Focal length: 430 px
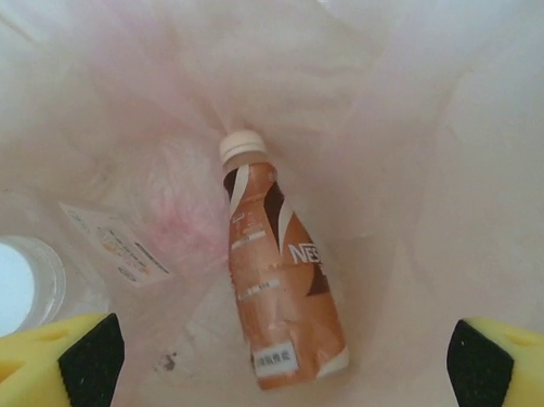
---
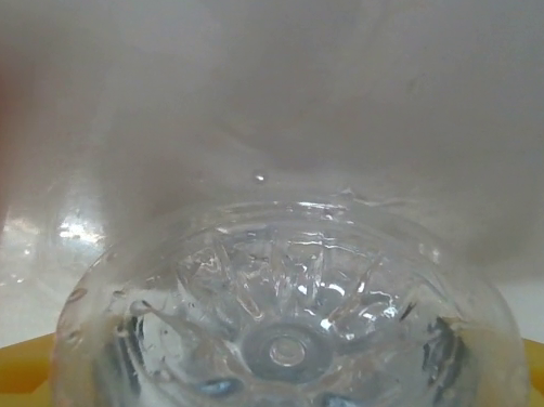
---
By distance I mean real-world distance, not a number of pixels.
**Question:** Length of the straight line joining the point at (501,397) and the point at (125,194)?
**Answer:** approx. 7.8 centimeters

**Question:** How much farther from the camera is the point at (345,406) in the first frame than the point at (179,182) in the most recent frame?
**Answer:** 23.2 centimeters

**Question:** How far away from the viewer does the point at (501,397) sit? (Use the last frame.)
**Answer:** approx. 6.4 centimeters

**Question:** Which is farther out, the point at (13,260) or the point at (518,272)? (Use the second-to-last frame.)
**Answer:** the point at (518,272)

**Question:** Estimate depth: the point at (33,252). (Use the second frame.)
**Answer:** approx. 9.9 centimeters

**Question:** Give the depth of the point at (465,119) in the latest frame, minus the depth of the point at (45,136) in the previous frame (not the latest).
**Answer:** -25.1 centimeters

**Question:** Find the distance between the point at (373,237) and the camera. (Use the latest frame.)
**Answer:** approx. 9.3 centimeters

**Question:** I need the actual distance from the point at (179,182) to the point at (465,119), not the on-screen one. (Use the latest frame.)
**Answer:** approx. 6.0 centimeters

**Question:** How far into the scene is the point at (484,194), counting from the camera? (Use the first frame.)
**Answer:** approx. 29.6 centimeters

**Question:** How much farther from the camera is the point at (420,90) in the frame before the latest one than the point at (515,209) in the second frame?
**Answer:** 21.6 centimeters

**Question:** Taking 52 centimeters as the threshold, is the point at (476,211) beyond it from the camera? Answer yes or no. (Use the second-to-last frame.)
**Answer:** no

